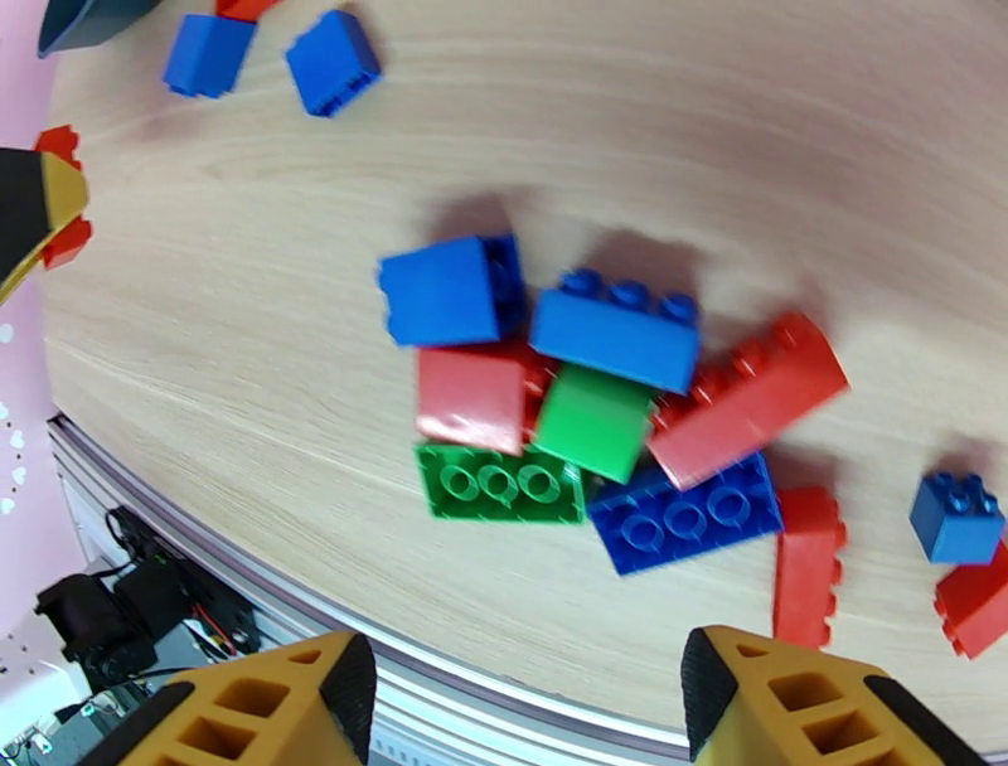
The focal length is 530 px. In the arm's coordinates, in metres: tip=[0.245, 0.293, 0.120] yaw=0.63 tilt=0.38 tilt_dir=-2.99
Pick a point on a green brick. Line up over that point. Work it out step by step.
Green brick: at (592, 418)
Going straight down, the gripper lands at: (617, 478)
Offset right in the picture ≈ -0.009 m
Offset up in the picture ≈ 0.018 m
Picture right, in the arm's axes = (cos(yaw), sin(yaw)) = (cos(0.63), sin(0.63)) = (0.808, 0.589)
Picture up, in the arm's axes = (-sin(yaw), cos(yaw)) = (-0.589, 0.808)
Move = offset right × picture right + offset up × picture up = -0.009 × (0.808, 0.589) + 0.018 × (-0.589, 0.808) = (-0.018, 0.009) m
New position = tip + move = (0.245, 0.293) + (-0.018, 0.009) = (0.227, 0.302) m
Length of the move = √((-0.018)² + 0.009²) = 0.02012 m
Lined up before the move (within 0.02 m)? 0.02012 ≥ 0.02, so no
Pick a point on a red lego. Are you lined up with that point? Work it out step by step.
Red lego: at (779, 376)
Going straight down, the gripper lands at: (617, 478)
Offset right in the picture ≈ 0.046 m
Offset up in the picture ≈ 0.038 m
Picture right, in the arm's axes = (cos(yaw), sin(yaw)) = (cos(0.63), sin(0.63)) = (0.808, 0.589)
Picture up, in the arm's axes = (-sin(yaw), cos(yaw)) = (-0.589, 0.808)
Move = offset right × picture right + offset up × picture up = 0.046 × (0.808, 0.589) + 0.038 × (-0.589, 0.808) = (0.015, 0.058) m
New position = tip + move = (0.245, 0.293) + (0.015, 0.058) = (0.260, 0.351) m
Length of the move = √(0.015² + 0.058²) = 0.060 m
Lined up (within 0.02 m)? 0.060 ≥ 0.02, so no
